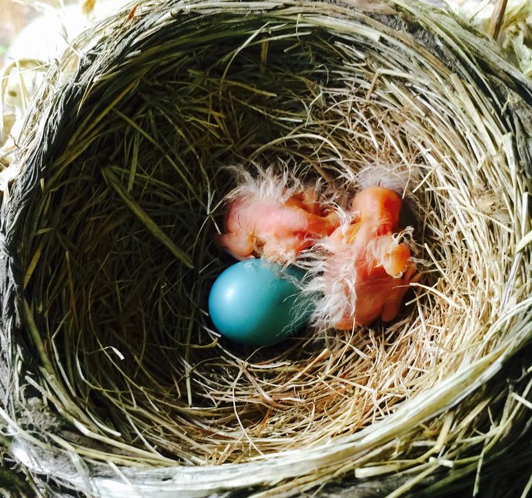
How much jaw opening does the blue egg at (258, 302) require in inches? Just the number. 0.9
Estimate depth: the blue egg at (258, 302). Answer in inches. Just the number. 8.4
